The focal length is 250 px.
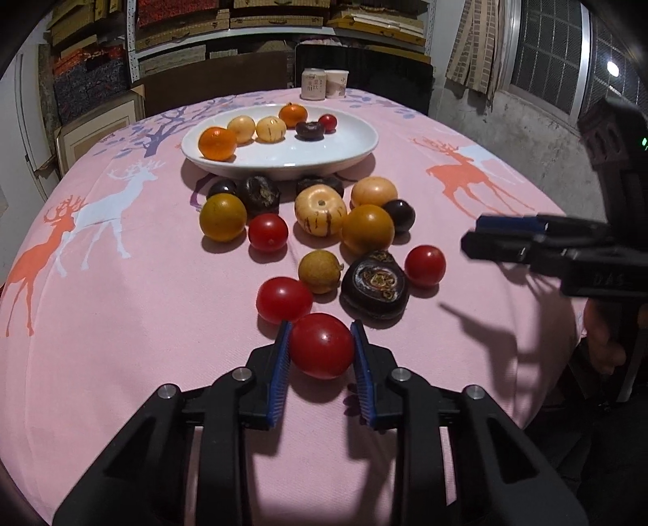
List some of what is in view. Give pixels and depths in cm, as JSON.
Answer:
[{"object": "round counter", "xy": [121, 315], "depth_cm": 13.0}, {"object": "smooth red cherry tomato", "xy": [322, 343], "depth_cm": 10.0}]

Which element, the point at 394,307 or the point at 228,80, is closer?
the point at 394,307

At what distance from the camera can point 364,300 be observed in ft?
0.462

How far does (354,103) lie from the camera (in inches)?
21.42

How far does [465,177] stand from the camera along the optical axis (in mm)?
304

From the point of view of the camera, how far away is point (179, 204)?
220 mm

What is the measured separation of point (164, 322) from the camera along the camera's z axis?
0.134 m

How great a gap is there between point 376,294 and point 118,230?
245mm

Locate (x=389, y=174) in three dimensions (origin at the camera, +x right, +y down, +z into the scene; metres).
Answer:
(0.084, -0.111, 0.279)

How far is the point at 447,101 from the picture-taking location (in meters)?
1.328

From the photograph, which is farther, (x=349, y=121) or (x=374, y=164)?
(x=349, y=121)

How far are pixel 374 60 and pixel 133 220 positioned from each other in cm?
162.3

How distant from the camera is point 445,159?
34.0 centimetres

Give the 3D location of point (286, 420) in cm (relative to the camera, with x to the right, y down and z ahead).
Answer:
(-1.6, 7.5, 10.4)

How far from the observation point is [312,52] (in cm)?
112.7

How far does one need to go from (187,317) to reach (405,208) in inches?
6.97

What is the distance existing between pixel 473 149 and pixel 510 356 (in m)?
0.433

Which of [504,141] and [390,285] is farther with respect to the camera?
[504,141]
